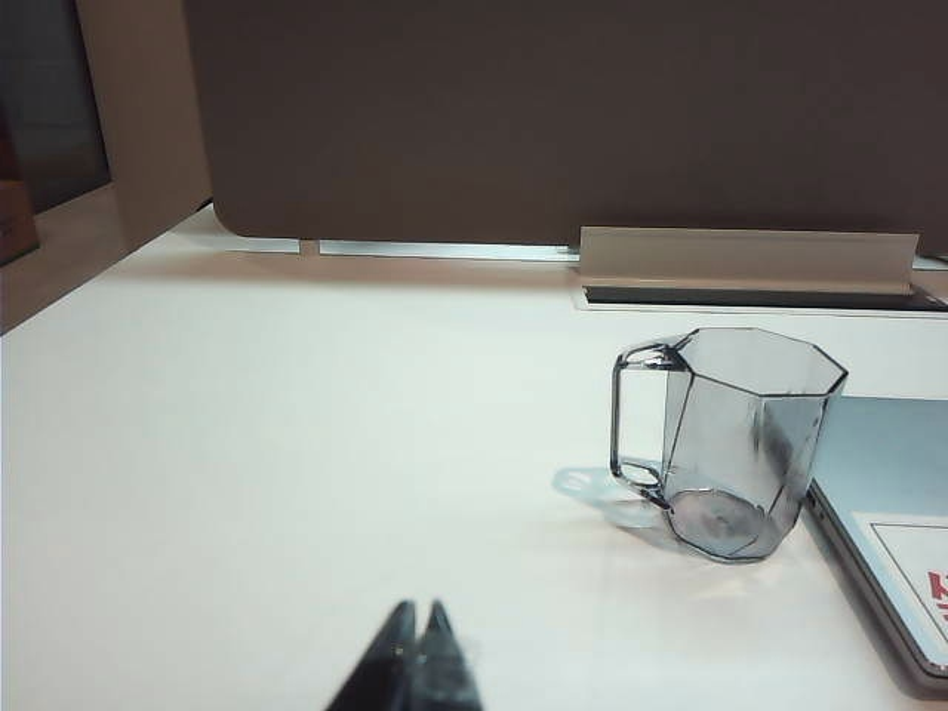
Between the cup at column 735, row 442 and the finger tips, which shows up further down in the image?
the finger tips
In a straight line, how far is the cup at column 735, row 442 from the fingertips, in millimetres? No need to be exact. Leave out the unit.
253
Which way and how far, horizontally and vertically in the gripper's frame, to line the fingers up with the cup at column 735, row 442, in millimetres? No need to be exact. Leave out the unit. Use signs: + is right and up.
(124, -108)
